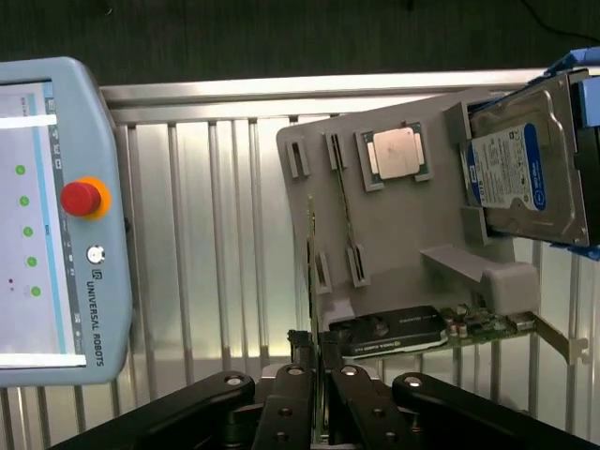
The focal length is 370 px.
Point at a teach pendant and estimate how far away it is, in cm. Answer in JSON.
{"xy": [56, 216], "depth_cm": 33.0}
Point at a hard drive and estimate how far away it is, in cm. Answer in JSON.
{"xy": [525, 169], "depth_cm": 25.1}
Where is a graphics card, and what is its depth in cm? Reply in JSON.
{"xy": [403, 332], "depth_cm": 29.9}
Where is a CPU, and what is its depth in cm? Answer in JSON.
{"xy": [396, 155], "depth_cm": 33.7}
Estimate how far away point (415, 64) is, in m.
1.17
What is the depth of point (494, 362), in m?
0.38
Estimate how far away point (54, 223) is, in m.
0.33
